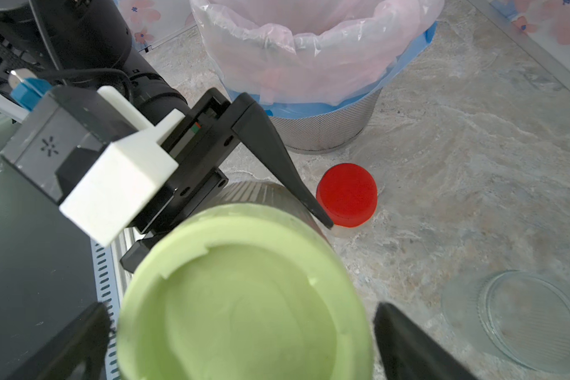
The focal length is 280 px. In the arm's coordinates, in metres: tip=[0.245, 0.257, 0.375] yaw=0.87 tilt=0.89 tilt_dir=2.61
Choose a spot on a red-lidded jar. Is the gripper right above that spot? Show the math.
Red-lidded jar: at (346, 201)
Where the gripper would land: (247, 317)
Error right in the image ≈ 0.073 m
Error up in the image ≈ 0.100 m
Image right, in the arm's axes = (cos(yaw), sin(yaw)) = (cos(0.87), sin(0.87)) = (0.645, 0.764)
Image up, in the arm's axes = (-sin(yaw), cos(yaw)) = (-0.764, 0.645)
Move = error right · image right + error up · image up = 0.073 · (0.645, 0.764) + 0.100 · (-0.764, 0.645) = (-0.029, 0.120) m
New position = tip + move = (0.245, 0.257) + (-0.029, 0.120) = (0.216, 0.377) m
Distance to move = √((-0.029)² + 0.120²) = 0.123 m
Lined up (within 0.02 m)? 0.123 ≥ 0.02, so no
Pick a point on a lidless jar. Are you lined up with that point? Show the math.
Lidless jar: at (529, 318)
Where the gripper would land: (247, 317)
Error right in the image ≈ 0.220 m
Error up in the image ≈ -0.012 m
Image right, in the arm's axes = (cos(yaw), sin(yaw)) = (cos(0.87), sin(0.87)) = (0.645, 0.764)
Image up, in the arm's axes = (-sin(yaw), cos(yaw)) = (-0.764, 0.645)
Move = error right · image right + error up · image up = 0.220 · (0.645, 0.764) + (-0.012) · (-0.764, 0.645) = (0.151, 0.160) m
New position = tip + move = (0.245, 0.257) + (0.151, 0.160) = (0.396, 0.417) m
Distance to move = √(0.151² + 0.160²) = 0.220 m
Lined up (within 0.02 m)? 0.220 ≥ 0.02, so no
